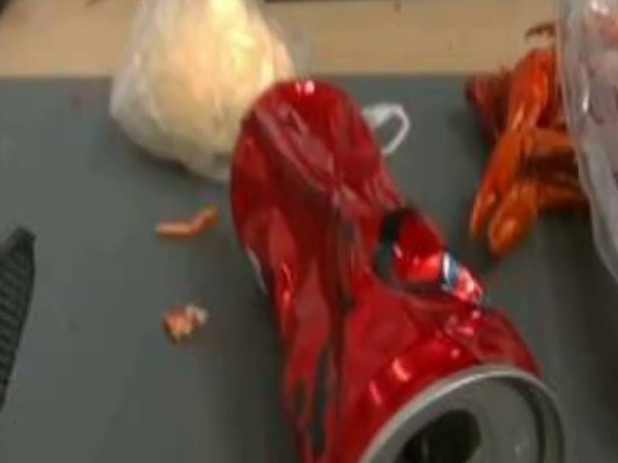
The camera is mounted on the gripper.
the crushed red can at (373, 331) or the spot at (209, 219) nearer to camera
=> the crushed red can at (373, 331)
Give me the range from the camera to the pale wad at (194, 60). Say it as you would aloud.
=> three hundred five millimetres
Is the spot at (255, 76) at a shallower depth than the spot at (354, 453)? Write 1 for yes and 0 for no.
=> 0
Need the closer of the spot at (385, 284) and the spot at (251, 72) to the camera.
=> the spot at (385, 284)
